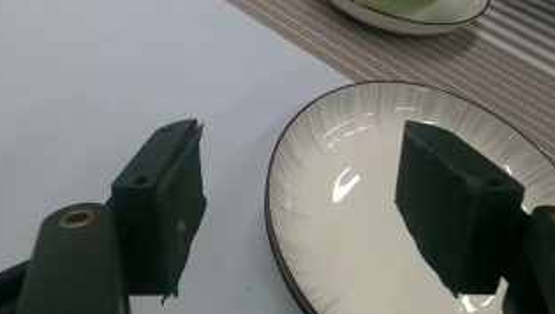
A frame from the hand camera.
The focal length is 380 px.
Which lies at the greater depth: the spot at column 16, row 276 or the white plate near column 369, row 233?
The white plate near column 369, row 233.
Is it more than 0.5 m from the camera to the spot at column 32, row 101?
Nope.
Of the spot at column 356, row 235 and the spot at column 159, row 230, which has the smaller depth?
The spot at column 159, row 230.
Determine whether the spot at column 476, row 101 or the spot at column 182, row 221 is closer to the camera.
The spot at column 182, row 221.
